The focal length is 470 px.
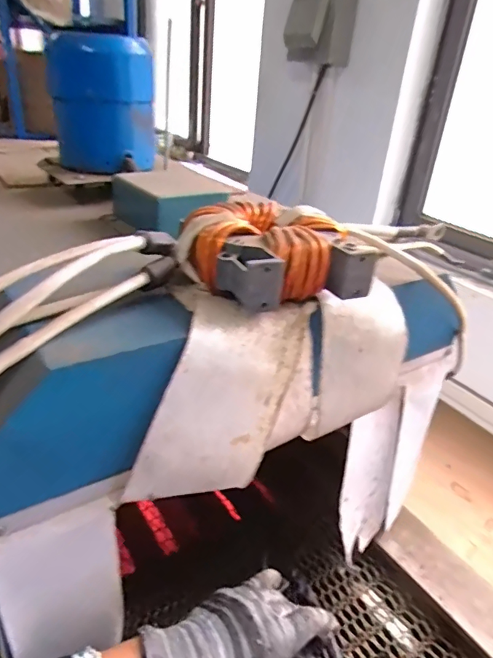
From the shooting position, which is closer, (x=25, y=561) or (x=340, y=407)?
(x=25, y=561)

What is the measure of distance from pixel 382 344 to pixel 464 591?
325 mm

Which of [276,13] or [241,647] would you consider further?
[276,13]

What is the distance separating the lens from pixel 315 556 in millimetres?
539

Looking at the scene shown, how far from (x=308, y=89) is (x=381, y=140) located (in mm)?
294

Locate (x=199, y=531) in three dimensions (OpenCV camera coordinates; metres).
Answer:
(-0.058, 0.252, 0.586)

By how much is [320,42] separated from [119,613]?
4.620ft

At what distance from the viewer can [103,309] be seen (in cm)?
29.5

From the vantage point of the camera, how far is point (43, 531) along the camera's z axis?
11.28 inches

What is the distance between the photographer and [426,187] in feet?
4.151

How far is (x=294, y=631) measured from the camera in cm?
35.4

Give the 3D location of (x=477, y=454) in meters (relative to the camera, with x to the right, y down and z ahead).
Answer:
(0.506, 0.275, 1.033)

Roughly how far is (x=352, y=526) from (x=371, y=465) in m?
0.072

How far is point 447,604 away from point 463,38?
47.05 inches

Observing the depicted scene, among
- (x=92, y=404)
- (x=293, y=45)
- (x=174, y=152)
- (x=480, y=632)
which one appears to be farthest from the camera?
(x=174, y=152)

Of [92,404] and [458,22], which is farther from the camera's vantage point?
[458,22]

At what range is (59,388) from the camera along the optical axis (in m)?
0.255

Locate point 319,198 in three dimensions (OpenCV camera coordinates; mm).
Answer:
(249, -444, 1611)

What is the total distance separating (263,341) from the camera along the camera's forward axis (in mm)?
314

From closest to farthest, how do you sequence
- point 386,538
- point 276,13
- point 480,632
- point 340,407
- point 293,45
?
point 340,407, point 480,632, point 386,538, point 293,45, point 276,13

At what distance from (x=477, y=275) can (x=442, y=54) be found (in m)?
0.544

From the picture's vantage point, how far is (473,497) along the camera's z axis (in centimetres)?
91.4

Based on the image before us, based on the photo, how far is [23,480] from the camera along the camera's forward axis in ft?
0.885
